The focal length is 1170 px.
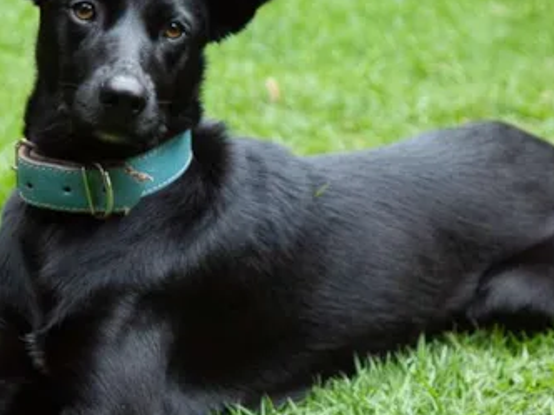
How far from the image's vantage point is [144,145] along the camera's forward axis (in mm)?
2758

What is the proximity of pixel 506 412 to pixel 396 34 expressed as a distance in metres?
3.72

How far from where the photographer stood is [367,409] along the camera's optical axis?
10.0 feet

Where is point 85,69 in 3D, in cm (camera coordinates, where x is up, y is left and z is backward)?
(32, 44, -270)

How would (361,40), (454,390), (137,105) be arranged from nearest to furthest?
(137,105) → (454,390) → (361,40)

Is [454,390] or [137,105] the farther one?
[454,390]

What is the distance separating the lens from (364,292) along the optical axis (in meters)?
3.27

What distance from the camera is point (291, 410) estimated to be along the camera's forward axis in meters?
3.04

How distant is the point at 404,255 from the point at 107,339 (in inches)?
40.3

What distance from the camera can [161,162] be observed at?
2830mm

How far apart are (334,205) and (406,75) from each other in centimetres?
276

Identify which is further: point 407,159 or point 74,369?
point 407,159

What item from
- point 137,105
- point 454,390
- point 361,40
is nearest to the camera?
point 137,105

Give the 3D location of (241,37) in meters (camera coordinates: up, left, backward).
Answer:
(0.93, 0.20, -6.41)

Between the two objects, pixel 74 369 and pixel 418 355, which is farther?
pixel 418 355

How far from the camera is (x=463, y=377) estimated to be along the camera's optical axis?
321 centimetres

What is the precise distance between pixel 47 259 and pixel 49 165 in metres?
0.22

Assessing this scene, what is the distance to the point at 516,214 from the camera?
3.60 meters

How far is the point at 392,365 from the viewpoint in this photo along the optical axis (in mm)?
3298

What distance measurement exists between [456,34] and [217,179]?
376cm

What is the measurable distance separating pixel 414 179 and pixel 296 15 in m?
3.33

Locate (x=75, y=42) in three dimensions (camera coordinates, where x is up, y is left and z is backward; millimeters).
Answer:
(391, 475, -2750)

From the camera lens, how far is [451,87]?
5.76m
